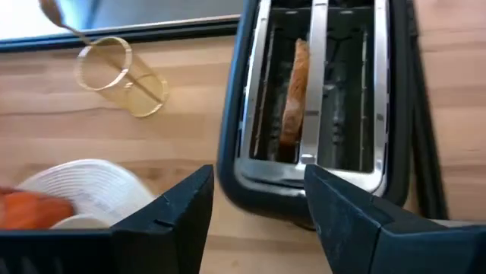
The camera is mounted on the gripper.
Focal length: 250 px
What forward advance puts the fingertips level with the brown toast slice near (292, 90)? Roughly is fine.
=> In the pointing direction, the distance still to close between the jaws and the brown toast slice near (292, 90) is 9 centimeters.
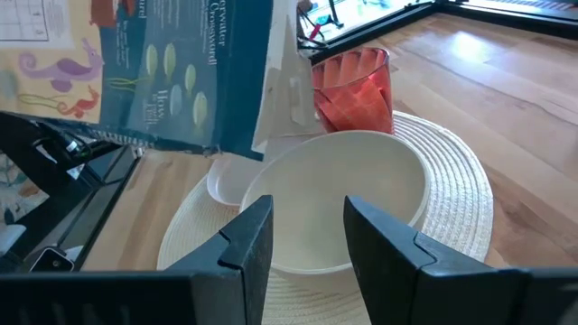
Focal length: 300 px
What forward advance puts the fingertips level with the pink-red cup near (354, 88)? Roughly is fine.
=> In the pointing direction, the distance still to close between the jaws and the pink-red cup near (354, 88) is 18 centimeters.
